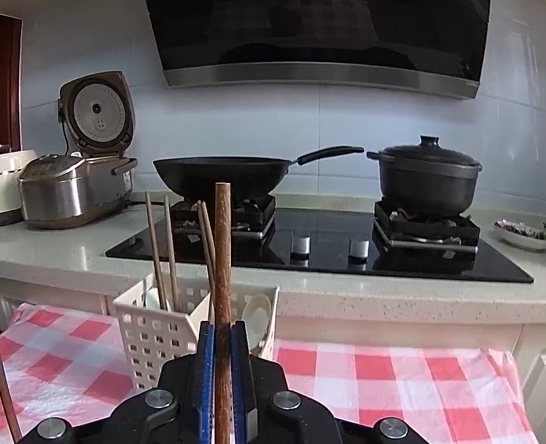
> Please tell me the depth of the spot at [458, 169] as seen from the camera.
59.6 cm
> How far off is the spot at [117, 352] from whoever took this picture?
44.3 cm
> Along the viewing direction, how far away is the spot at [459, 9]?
66.2 cm
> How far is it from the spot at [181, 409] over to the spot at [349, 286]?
43.8 cm
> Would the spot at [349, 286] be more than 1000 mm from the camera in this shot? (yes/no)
no
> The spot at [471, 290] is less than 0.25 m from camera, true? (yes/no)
no
